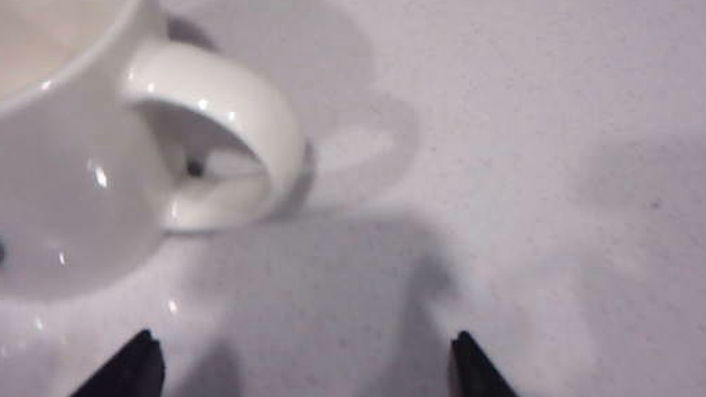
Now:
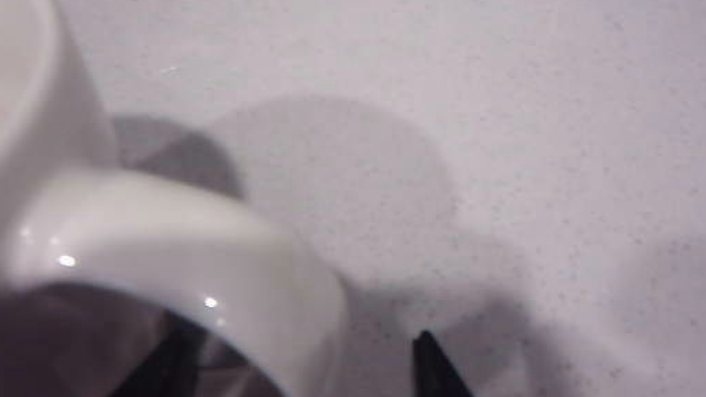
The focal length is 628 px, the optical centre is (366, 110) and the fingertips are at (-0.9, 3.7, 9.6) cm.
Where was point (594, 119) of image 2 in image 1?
[488, 8]
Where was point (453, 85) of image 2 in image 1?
out of view
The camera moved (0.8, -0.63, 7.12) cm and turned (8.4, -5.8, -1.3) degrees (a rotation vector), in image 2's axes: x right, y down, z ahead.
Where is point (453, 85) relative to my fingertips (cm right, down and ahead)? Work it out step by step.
Same point in image 1: out of view, so can't triangulate
Depth by eye ≈ 21.9 cm
Right of the camera = (x - centre x) * depth / focal length = (453 - 366) * 21.9 / 628 = 3.0 cm
Down from the camera = (y - centre y) * depth / focal length = (85 - 110) * 21.9 / 628 = -0.9 cm
From the fingertips = (right, down, depth) - fingertips = (3.0, -0.9, 21.9) - (-0.9, 3.7, 9.6) = (3.9, -4.6, 12.3) cm
Would closing now pinch that exact spot? no
